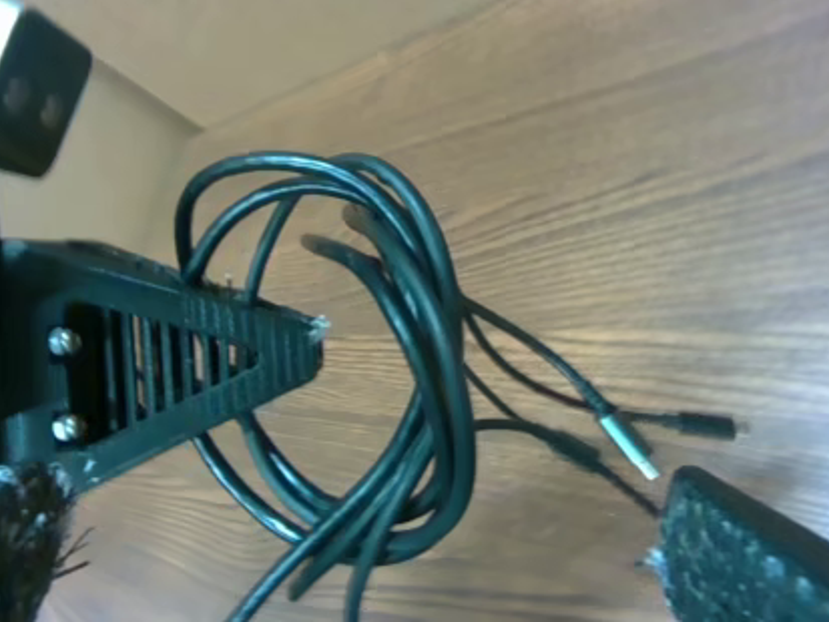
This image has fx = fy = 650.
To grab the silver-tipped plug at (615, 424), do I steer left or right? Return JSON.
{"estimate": "right"}

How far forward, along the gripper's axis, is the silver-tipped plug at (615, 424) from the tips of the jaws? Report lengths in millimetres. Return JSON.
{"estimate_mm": 252}

